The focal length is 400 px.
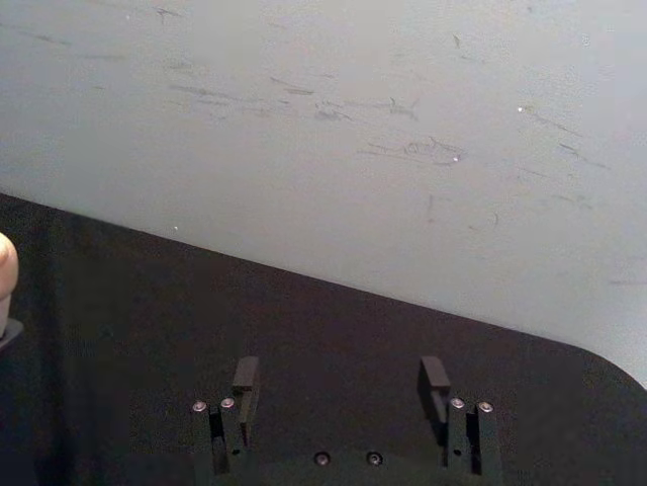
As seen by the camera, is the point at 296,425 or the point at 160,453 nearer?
the point at 160,453

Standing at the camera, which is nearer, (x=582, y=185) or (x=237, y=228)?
(x=582, y=185)

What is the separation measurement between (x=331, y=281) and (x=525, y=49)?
0.883 ft

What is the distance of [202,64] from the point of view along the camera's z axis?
352 mm

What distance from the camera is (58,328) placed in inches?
11.40

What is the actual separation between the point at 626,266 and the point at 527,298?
0.09m

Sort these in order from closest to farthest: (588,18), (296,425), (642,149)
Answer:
(296,425), (588,18), (642,149)

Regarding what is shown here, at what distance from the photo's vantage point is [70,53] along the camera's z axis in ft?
1.21

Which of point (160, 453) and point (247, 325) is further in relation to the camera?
point (247, 325)

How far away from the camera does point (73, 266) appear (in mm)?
352

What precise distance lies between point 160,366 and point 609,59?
1.315 feet

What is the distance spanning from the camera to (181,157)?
1.293 ft

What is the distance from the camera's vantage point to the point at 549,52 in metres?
0.30

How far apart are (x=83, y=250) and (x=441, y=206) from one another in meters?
0.34

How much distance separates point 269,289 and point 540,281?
0.26m

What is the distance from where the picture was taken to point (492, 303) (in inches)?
15.89

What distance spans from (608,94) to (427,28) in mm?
150

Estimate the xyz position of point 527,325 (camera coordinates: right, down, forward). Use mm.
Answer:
(212, 85, 408)

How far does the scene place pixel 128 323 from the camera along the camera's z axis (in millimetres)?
308

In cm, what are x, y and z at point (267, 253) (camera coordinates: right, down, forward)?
(-5.7, 1.1, 42.3)

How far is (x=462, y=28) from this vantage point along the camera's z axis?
1.005ft

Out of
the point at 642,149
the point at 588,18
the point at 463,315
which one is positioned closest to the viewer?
the point at 588,18

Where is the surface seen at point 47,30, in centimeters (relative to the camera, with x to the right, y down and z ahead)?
(-25.4, -19.6, 36.5)
